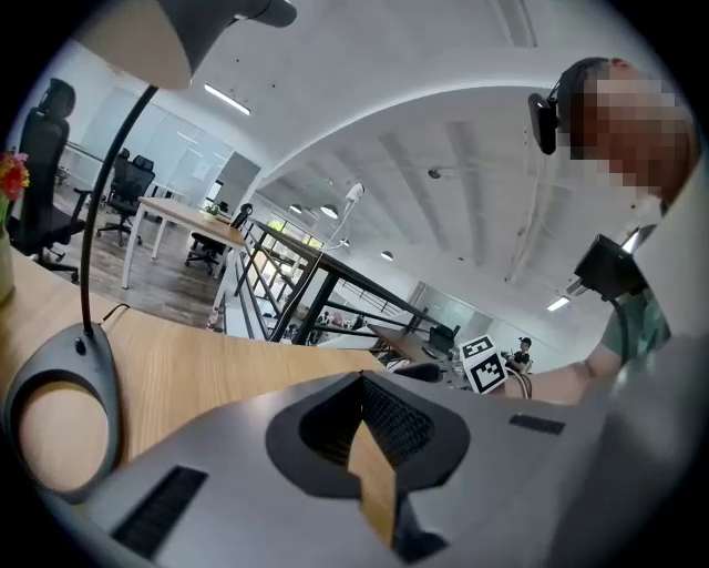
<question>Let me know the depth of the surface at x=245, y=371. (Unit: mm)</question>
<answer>238 mm.</answer>
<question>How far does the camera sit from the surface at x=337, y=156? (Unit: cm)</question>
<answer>385.9 cm.</answer>
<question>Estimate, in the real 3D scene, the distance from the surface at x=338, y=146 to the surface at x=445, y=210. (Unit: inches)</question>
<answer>136.4 in.</answer>
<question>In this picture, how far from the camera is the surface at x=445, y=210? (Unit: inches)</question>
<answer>152.3 in.</answer>
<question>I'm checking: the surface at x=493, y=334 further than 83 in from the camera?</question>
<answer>Yes.</answer>
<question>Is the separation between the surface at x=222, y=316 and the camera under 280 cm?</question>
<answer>Yes.</answer>
